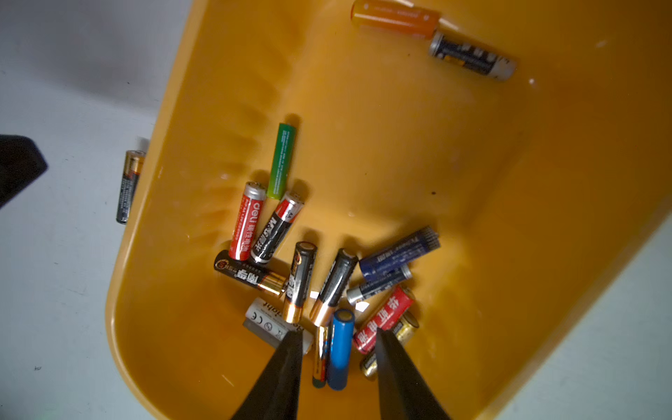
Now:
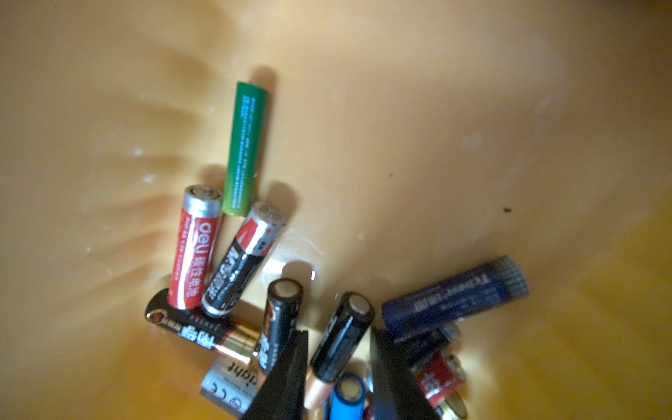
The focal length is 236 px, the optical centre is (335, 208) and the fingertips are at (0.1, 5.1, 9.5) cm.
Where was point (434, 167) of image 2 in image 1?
[389, 169]
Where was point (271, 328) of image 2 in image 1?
[297, 269]
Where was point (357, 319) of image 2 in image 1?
[347, 262]
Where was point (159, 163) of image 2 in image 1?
[232, 167]
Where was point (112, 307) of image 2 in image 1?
[196, 256]
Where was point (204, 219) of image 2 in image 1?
[256, 200]
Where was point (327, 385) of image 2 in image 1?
[330, 307]
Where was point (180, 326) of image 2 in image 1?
[236, 269]
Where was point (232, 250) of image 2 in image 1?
[272, 219]
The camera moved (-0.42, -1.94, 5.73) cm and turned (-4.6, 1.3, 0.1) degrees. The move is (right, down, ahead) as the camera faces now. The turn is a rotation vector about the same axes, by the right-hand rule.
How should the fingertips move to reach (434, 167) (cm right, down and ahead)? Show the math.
Same point in image 1: (389, 169)
Lens distortion: small
Corrected for the turn = (389, 169) rotated by (4.6, -1.3, -0.1) degrees = (384, 149)
Parallax in x = 384 - 434 = -50 px
Pixels from centre = 384 - 335 = 49 px
Depth = (focal length * move right - pixels from centre * move ahead) / parallax = (236 * (-0.42) - 49 * 5.73) / (-50) = (-99.12 - 280.77) / (-50) = -379.89 / (-50) = 7.6 cm
Right of the camera = (x - centre x) * depth / focal length = (434 - 335) * 7.6 / 236 = 3.2 cm
Down from the camera = (y - centre y) * depth / focal length = (167 - 208) * 7.6 / 236 = -1.3 cm
Offset = (right, down, depth) - fingertips = (3.2, -1.3, 7.6) - (0.1, 5.1, 9.5) = (3.1, -6.4, -1.9) cm
If I closed now, would that point be between the fingertips? no
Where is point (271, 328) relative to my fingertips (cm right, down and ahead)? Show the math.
Same point in image 1: (297, 269)
Lens distortion: small
Corrected for the turn = (297, 269) rotated by (4.6, -1.3, -0.1) degrees = (292, 249)
Parallax in y = 249 - 328 = -79 px
Pixels from centre = 249 - 208 = 41 px
Depth = (focal length * move down - pixels from centre * move ahead) / parallax = (236 * (-1.94) - 41 * 5.73) / (-79) = (-457.84 - 234.93) / (-79) = -692.77 / (-79) = 8.8 cm
Right of the camera ≈ -2.4 cm
Down from the camera ≈ 4.2 cm
Offset = (right, down, depth) - fingertips = (-2.4, 4.2, 8.8) - (0.1, 5.1, 9.5) = (-2.5, -0.9, -0.7) cm
If I closed now, would that point be between the fingertips? maybe
